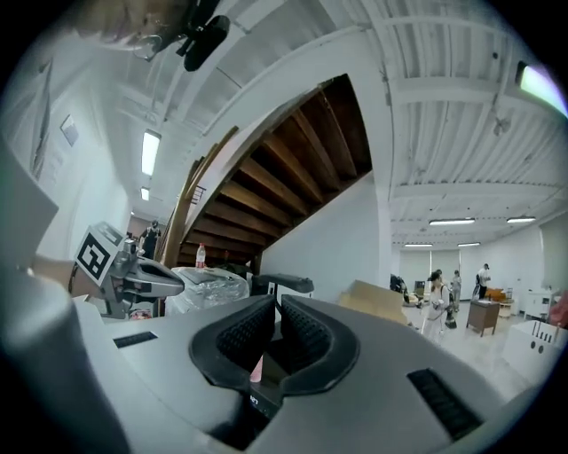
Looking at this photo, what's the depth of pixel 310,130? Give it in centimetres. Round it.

94 cm

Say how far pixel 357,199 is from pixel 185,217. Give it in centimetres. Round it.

210 cm

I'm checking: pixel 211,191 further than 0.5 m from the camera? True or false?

true

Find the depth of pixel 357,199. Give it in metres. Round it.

1.55 m

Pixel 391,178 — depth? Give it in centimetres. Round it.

133 cm

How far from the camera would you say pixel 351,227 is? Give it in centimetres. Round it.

153 cm

